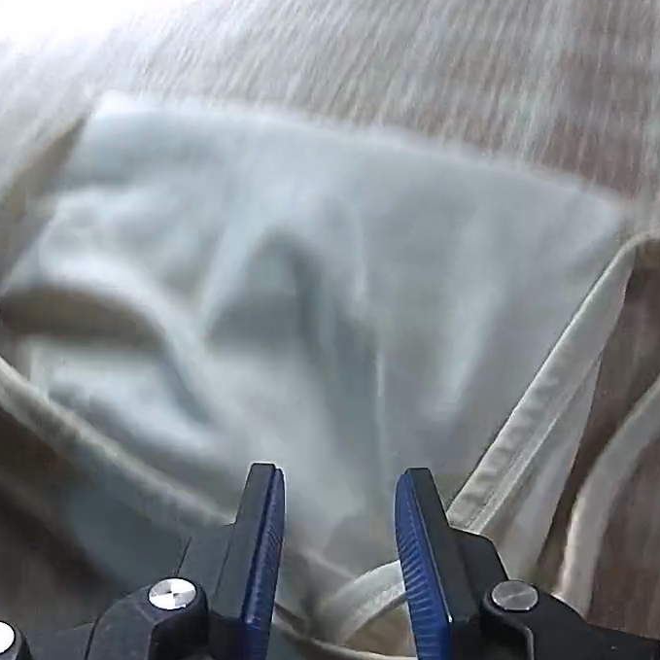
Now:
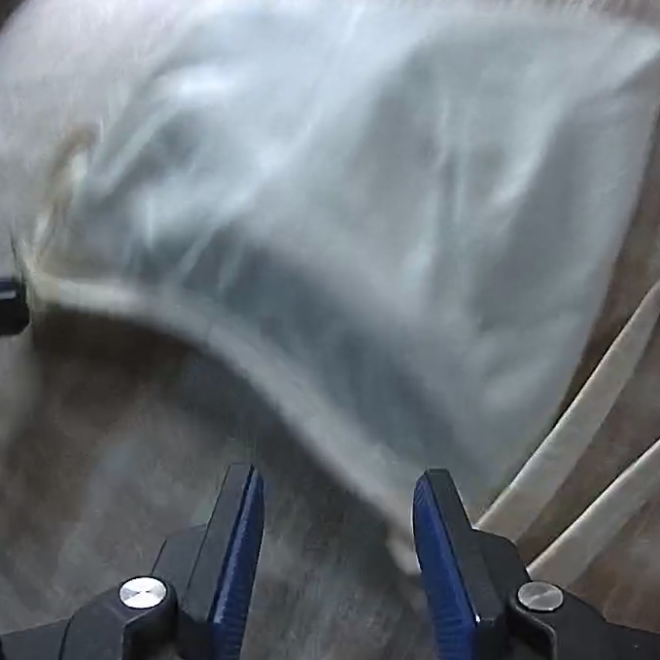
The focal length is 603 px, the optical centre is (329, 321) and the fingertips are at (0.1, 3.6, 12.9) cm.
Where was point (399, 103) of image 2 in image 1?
[311, 266]
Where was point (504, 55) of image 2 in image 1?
[434, 212]
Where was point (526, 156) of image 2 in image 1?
[461, 355]
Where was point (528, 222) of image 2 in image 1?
[463, 445]
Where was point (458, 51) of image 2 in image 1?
[378, 200]
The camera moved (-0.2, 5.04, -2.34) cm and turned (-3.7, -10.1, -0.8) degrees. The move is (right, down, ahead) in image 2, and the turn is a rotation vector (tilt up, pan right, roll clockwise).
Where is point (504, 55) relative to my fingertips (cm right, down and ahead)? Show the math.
Same point in image 1: (434, 212)
Lens distortion: too large to triangulate
Estimated depth ≈ 17.4 cm
Right of the camera ≈ 5.6 cm
Down from the camera ≈ -8.5 cm
From the fingertips = (right, down, depth) − fingertips = (5.6, -8.5, 17.4) − (0.1, 3.6, 12.9) = (5.5, -12.1, 4.5) cm
Between the fingers? no
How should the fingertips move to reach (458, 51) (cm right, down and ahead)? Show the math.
Same point in image 1: (378, 200)
Lens distortion: too large to triangulate
Estimated depth ≈ 18.2 cm
Right of the camera ≈ 4.3 cm
Down from the camera ≈ -8.9 cm
From the fingertips = (right, down, depth) − fingertips = (4.3, -8.9, 18.2) − (0.1, 3.6, 12.9) = (4.2, -12.5, 5.3) cm
Between the fingers? no
